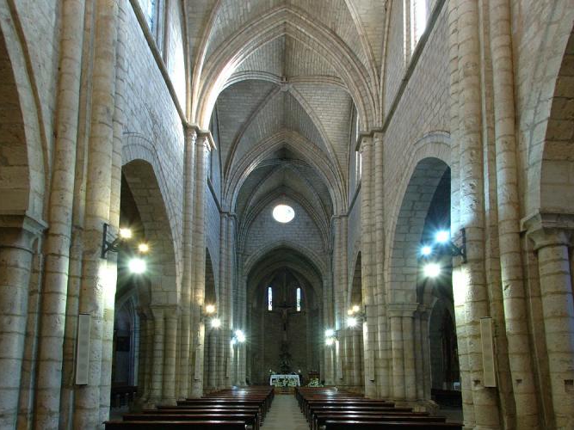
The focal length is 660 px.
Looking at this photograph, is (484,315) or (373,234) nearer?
(484,315)

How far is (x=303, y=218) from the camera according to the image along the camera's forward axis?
43.4 m

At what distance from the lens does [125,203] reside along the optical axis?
18748 mm

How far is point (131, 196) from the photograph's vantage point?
18.2 meters

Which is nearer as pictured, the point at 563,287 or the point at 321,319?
the point at 563,287

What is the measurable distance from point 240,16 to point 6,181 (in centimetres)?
1513

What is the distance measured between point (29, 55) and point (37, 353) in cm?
411

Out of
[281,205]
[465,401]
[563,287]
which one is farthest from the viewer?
[281,205]

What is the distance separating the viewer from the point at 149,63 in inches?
611

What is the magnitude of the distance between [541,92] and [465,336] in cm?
400

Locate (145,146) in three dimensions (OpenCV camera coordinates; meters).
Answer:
(-3.18, -1.53, 14.73)

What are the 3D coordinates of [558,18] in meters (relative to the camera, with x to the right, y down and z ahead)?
(3.63, -2.63, 8.71)

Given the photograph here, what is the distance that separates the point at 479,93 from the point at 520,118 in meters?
1.17

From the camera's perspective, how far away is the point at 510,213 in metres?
9.56

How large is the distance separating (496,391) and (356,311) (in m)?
18.9

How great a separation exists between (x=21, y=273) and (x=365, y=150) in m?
14.8

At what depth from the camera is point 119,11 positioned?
1176cm

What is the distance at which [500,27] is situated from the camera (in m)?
10.4

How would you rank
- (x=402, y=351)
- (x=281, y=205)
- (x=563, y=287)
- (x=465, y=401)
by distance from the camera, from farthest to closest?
(x=281, y=205) > (x=402, y=351) > (x=465, y=401) > (x=563, y=287)

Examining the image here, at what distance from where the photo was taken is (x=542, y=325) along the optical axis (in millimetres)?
8966

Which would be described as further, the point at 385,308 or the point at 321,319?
the point at 321,319

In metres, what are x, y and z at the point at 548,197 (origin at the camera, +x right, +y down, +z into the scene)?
(3.63, -0.24, 9.03)

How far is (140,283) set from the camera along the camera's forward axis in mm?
19226
